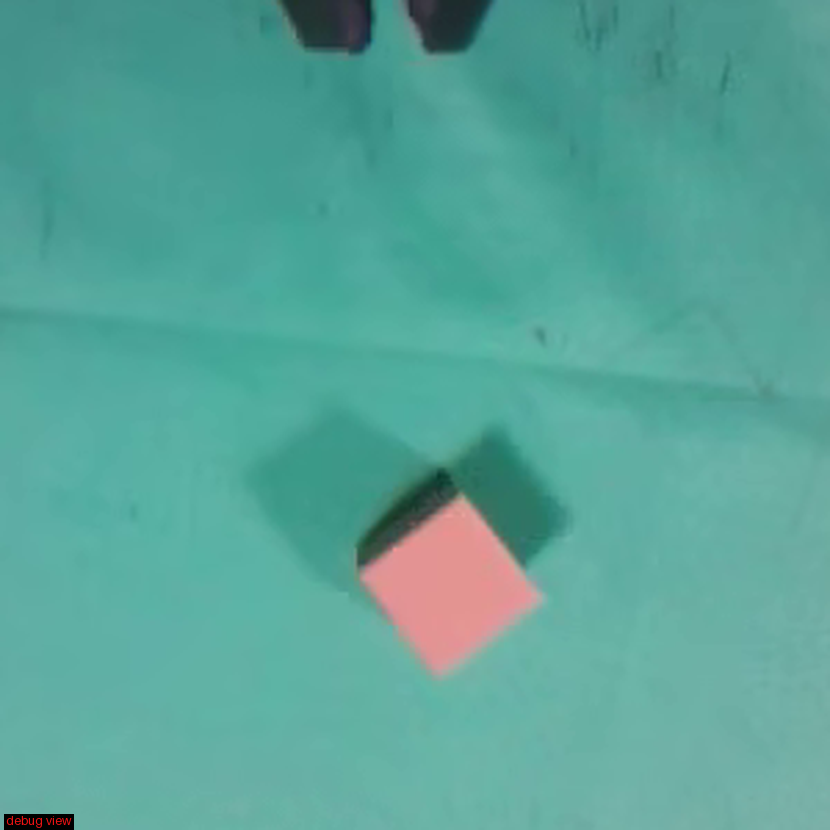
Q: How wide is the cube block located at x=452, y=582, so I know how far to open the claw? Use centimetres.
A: 3.1 cm
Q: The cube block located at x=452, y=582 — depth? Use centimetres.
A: 30.6 cm
